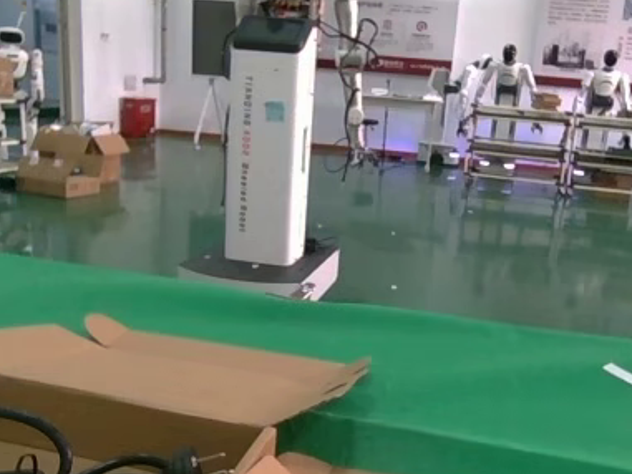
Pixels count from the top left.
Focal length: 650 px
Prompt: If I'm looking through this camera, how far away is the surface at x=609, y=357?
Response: Approximately 67.5 centimeters.

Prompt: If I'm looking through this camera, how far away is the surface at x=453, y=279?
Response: Approximately 343.2 centimeters.

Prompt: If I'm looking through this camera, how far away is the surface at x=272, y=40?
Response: Approximately 246.5 centimeters.

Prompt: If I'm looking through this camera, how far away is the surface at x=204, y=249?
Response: Approximately 377.5 centimeters.

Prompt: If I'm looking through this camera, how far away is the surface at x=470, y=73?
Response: Approximately 590.8 centimeters.

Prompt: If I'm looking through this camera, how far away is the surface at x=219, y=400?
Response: Approximately 50.9 centimeters.

